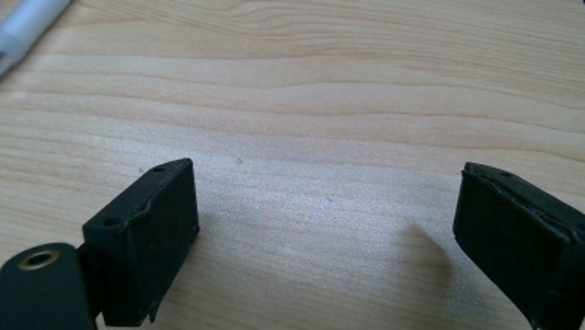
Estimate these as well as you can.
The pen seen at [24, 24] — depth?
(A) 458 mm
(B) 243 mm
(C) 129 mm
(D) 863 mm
(C) 129 mm
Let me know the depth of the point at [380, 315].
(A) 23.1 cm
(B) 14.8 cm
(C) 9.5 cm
(C) 9.5 cm
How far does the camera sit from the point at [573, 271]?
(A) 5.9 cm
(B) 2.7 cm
(A) 5.9 cm
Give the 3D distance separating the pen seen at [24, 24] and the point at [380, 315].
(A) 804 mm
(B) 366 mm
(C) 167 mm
(C) 167 mm
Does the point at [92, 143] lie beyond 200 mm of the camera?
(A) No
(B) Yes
(A) No
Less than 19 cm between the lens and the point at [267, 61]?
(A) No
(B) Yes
(B) Yes
